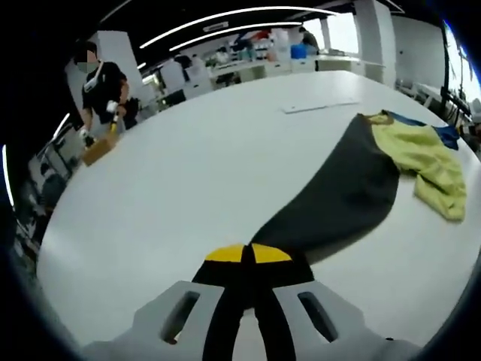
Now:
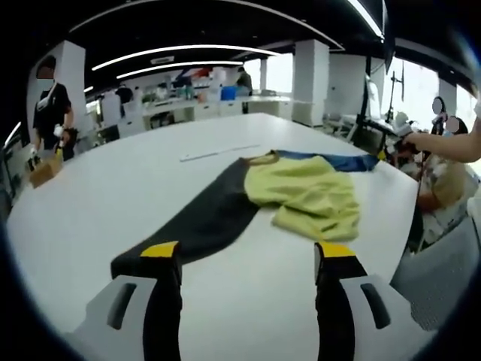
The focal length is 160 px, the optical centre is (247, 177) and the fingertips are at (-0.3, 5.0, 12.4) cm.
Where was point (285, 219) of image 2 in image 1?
[424, 191]
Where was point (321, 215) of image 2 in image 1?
[446, 191]
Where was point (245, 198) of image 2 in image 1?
[390, 161]
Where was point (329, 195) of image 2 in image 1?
[446, 171]
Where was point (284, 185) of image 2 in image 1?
[415, 151]
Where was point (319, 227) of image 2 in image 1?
[447, 204]
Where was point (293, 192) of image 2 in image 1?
[425, 161]
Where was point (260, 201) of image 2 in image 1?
[402, 166]
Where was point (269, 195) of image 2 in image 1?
[408, 161]
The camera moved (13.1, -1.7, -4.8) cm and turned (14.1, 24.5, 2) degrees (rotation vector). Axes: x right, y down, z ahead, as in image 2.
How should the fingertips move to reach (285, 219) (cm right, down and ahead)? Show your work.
In image 1: (424, 191)
Lens distortion: too large to triangulate
Depth by eye ≈ 26.3 cm
Right of the camera ≈ 6.6 cm
Down from the camera ≈ 7.3 cm
Offset = (right, down, depth) − fingertips = (6.6, 7.3, 26.3) − (-0.3, 5.0, 12.4) = (6.9, 2.3, 13.9) cm
Between the fingers? no
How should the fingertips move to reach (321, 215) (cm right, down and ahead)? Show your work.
In image 1: (446, 191)
Lens distortion: too large to triangulate
Depth by eye ≈ 26.1 cm
Right of the camera ≈ 13.4 cm
Down from the camera ≈ 6.9 cm
Offset = (right, down, depth) − fingertips = (13.4, 6.9, 26.1) − (-0.3, 5.0, 12.4) = (13.7, 1.9, 13.7) cm
Between the fingers? no
